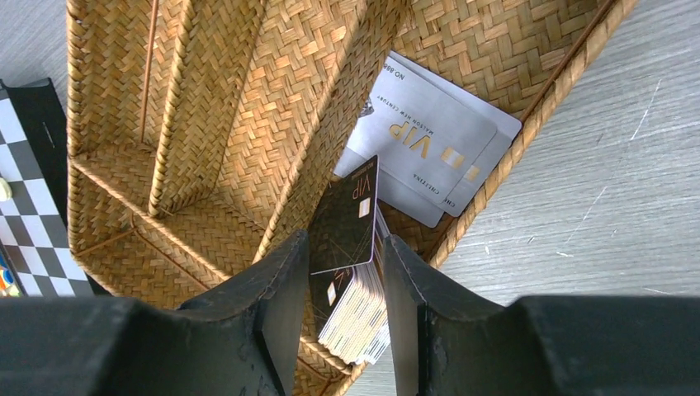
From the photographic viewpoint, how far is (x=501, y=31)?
17.6 cm

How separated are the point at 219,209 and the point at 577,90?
0.245 metres

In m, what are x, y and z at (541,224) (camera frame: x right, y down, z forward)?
(0.106, 0.014, 0.199)

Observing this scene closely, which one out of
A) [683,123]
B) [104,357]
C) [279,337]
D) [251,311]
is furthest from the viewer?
[683,123]

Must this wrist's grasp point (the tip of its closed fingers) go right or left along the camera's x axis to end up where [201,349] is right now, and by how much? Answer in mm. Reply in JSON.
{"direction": "left", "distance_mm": 18}

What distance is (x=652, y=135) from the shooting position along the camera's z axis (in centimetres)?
16.6

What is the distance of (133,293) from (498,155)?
0.304 m

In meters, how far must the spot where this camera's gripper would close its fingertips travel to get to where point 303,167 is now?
0.054

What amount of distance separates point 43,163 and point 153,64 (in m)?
0.158

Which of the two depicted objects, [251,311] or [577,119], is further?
[577,119]

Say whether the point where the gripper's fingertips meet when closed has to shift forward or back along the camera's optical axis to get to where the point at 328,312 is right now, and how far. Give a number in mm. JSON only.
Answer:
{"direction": "forward", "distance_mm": 43}

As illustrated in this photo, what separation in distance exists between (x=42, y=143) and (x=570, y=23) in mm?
416

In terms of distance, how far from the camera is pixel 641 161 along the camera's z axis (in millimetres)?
171

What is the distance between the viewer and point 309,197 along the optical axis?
226mm

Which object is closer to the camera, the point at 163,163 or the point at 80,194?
the point at 163,163

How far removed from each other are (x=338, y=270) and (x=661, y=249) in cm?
16.6

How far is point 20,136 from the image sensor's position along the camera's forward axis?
31.5 centimetres

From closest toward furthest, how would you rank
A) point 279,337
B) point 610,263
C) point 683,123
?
point 279,337
point 683,123
point 610,263

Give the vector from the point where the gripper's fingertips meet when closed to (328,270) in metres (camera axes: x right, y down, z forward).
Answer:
(-0.010, 0.023, 0.052)

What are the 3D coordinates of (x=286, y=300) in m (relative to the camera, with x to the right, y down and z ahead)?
(-0.018, 0.028, 0.097)

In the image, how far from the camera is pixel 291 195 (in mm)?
191

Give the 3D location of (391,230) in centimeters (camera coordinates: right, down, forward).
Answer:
(2.6, 2.0, 23.5)

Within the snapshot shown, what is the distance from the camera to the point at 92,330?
0.107 feet

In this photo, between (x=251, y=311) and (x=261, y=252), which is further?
(x=261, y=252)

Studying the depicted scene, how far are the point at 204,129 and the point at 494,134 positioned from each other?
0.179m

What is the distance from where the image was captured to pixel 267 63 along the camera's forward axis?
233 mm

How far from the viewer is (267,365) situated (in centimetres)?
7.8
